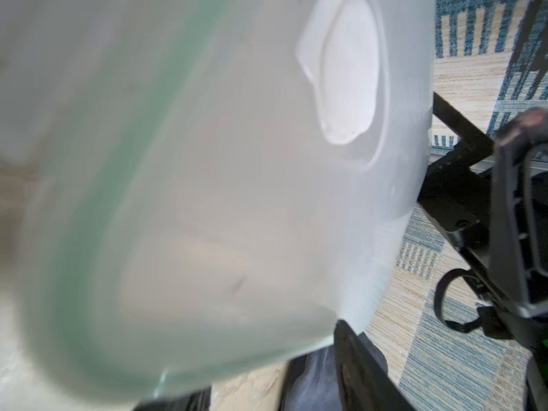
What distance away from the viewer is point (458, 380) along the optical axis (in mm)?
518

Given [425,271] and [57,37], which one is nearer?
[57,37]

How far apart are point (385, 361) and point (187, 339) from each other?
0.433m

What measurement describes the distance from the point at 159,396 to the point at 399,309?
0.679 meters

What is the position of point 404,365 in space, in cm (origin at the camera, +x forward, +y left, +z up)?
(58.3, -32.7, -37.4)

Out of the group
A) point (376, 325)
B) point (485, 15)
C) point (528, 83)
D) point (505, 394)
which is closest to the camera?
point (485, 15)

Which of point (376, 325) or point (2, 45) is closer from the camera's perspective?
point (2, 45)

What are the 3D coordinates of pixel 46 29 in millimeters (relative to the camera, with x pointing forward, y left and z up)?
(65, 65, 48)

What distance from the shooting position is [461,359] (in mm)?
518

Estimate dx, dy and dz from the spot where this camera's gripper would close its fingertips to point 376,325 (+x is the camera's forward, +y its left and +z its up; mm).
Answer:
(535, -279, -256)

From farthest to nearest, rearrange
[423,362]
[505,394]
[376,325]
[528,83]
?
[376,325]
[423,362]
[505,394]
[528,83]

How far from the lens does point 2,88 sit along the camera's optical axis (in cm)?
6.2

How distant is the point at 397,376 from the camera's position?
0.589 m

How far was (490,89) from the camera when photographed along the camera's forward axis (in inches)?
12.18

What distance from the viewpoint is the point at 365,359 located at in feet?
0.235

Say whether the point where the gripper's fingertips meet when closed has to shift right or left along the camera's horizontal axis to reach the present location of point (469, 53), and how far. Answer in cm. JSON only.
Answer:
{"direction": "right", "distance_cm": 22.7}

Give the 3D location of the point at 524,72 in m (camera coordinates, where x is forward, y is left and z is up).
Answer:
(0.265, -0.294, 0.147)

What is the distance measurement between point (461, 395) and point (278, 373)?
52.8 cm

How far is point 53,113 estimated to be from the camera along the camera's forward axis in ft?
0.235

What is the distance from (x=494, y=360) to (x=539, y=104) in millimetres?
476

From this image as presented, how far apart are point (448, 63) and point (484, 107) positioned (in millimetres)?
122

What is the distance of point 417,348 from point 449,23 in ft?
2.068

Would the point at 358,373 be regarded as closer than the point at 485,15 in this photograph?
Yes

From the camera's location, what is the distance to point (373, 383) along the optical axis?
0.209 feet

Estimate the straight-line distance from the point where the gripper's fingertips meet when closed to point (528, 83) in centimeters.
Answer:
41.0

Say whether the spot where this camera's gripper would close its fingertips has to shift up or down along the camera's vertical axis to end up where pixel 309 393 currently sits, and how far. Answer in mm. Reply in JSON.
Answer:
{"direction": "down", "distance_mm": 160}

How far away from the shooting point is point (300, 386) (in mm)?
268
